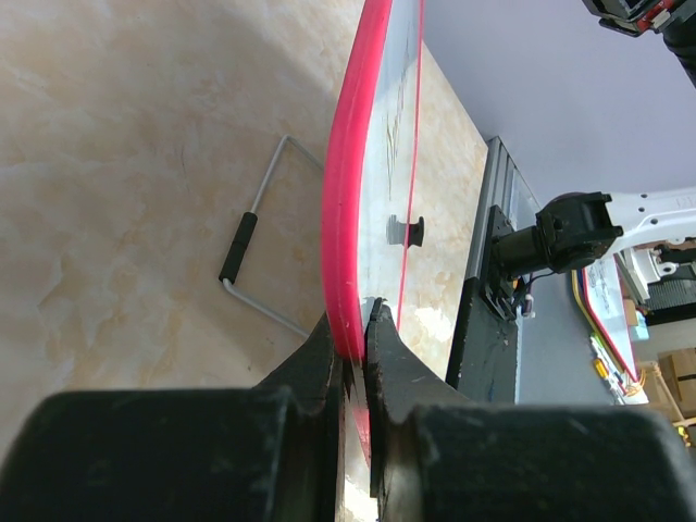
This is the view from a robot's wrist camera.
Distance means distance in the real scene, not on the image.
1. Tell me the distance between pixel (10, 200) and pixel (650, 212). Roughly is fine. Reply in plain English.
Taking depth into account, pixel (10, 200) and pixel (650, 212) are 585 mm apart.
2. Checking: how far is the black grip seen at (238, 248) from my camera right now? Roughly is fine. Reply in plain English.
As far as I can tell, the black grip seen at (238, 248) is 271 mm from the camera.
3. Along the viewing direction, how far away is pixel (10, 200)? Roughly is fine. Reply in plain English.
As far as I can tell, pixel (10, 200) is 188 mm from the camera.
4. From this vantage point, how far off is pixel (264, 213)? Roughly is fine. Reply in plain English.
The z-distance from the camera to pixel (264, 213) is 301 mm.
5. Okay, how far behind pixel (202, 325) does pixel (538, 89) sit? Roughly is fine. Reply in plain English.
The extra depth of pixel (538, 89) over pixel (202, 325) is 482 mm.
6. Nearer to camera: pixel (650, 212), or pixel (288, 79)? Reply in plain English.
In this photo, of pixel (650, 212) and pixel (288, 79), the one closer to the camera is pixel (288, 79).
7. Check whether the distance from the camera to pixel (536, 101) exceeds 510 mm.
yes
